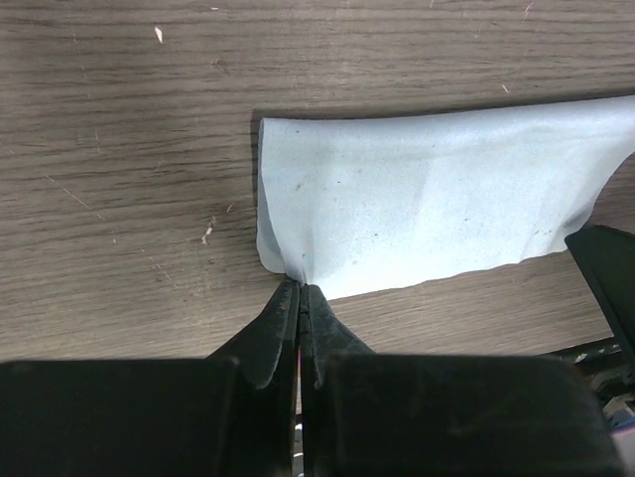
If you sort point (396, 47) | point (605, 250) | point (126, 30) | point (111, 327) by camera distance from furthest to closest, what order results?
point (605, 250)
point (111, 327)
point (396, 47)
point (126, 30)

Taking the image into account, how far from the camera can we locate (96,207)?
0.11 meters

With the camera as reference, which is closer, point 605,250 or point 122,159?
point 122,159

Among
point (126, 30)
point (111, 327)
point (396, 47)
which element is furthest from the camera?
point (111, 327)

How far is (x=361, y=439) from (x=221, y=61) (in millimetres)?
95

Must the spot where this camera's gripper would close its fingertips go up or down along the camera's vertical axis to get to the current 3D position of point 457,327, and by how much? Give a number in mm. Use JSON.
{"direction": "down", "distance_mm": 24}

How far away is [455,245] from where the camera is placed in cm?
16.7

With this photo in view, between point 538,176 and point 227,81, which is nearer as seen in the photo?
point 227,81

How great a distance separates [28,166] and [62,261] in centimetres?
3.0

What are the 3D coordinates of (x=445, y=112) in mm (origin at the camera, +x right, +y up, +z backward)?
(39, 38, -131)

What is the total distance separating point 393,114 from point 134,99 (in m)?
0.07

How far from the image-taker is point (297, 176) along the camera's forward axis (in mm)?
125

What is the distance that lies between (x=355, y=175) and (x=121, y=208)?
6.8cm

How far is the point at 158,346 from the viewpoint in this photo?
153mm

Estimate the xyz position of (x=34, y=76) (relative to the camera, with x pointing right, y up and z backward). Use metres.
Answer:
(-0.062, 0.036, -0.091)

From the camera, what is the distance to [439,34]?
0.378 feet

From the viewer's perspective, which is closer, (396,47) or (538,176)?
(396,47)

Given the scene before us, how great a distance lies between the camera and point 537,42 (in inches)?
4.97

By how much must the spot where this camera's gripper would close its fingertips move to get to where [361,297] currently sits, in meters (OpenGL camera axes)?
(0.025, -0.005, -0.022)

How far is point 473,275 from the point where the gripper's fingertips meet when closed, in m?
0.08

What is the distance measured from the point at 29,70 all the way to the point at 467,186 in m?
0.13

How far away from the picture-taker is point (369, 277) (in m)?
0.16

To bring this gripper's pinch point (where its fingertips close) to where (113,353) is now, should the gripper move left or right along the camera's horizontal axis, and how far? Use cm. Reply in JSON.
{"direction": "left", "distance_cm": 6.4}

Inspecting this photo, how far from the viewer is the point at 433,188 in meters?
0.14

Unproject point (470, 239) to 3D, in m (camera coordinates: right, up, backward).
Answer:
(0.059, -0.001, -0.167)

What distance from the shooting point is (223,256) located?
0.14 metres
